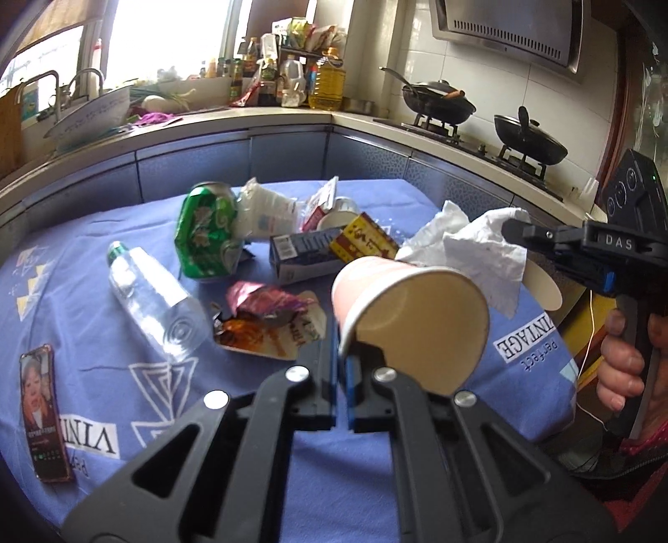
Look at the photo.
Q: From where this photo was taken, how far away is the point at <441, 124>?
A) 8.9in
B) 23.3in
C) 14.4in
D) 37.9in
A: D
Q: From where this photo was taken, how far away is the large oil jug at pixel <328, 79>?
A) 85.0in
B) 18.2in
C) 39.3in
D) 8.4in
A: C
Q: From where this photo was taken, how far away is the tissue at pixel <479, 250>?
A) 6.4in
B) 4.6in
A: A
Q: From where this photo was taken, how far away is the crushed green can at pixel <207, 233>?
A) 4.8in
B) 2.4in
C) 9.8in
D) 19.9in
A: C
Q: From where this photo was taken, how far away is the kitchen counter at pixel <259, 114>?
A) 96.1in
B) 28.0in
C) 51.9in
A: B
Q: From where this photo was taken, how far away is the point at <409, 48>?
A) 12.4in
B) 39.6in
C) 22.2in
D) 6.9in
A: B
